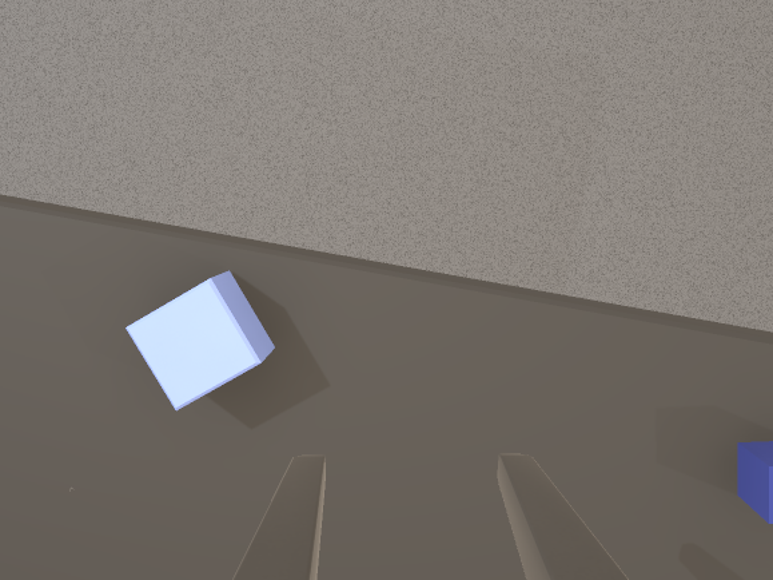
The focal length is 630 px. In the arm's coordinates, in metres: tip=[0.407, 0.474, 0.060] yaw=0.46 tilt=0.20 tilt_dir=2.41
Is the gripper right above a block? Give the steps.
Block: at (202, 340)
Spot straight below the gripper: (411, 328)
Offset right in the image ≈ -0.083 m
Offset up in the image ≈ 0.000 m
Image right, in the arm's axes = (cos(yaw), sin(yaw)) = (cos(0.46), sin(0.46)) = (0.896, 0.444)
Image up, in the arm's axes = (-sin(yaw), cos(yaw)) = (-0.444, 0.896)
Move = offset right × image right + offset up × image up = -0.083 × (0.896, 0.444) + 0.000 × (-0.444, 0.896) = (-0.074, -0.037) m
Goal = tip + move = (0.407, 0.474) + (-0.074, -0.037) = (0.333, 0.437) m
Length of the move = √((-0.074)² + (-0.037)²) = 0.083 m
Lined up (within 0.02 m)? 0.083 ≥ 0.02, so no
